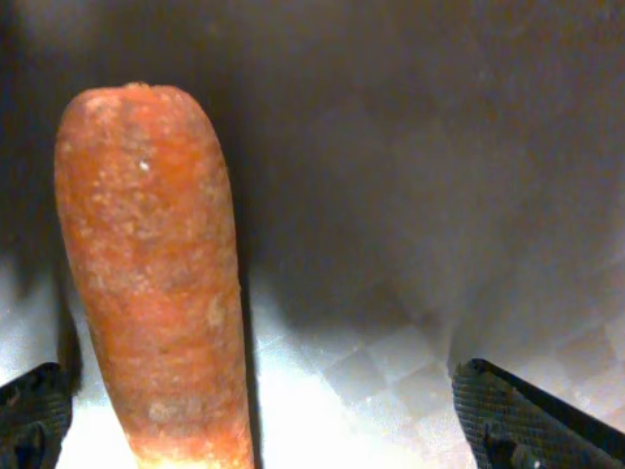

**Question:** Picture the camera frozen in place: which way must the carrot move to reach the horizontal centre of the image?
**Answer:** Right.

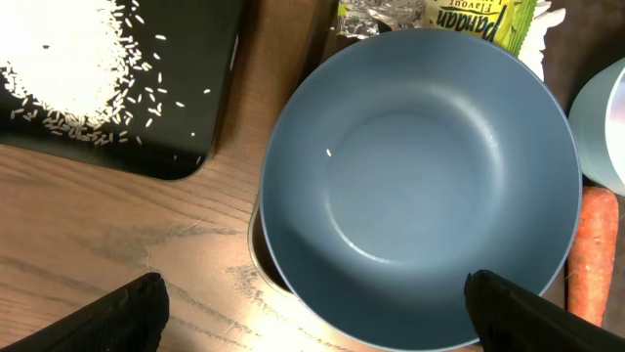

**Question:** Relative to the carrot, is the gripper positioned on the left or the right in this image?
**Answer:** Left.

